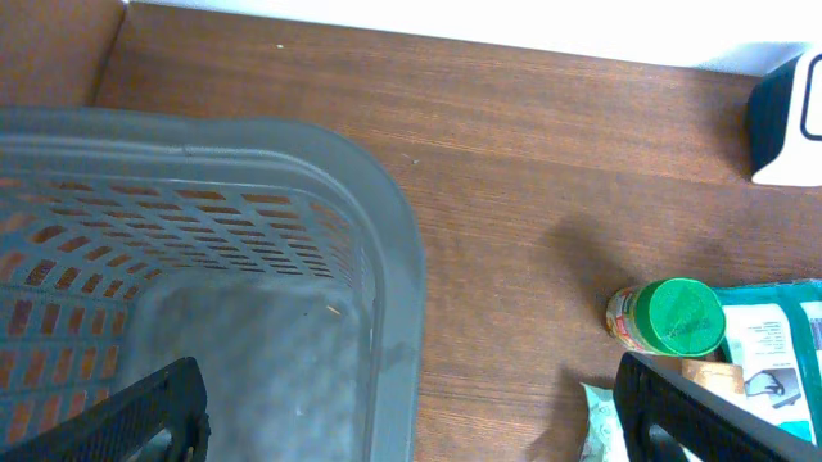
Q1. closer to the fingers: the green cap or the basket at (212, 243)
A1. The basket

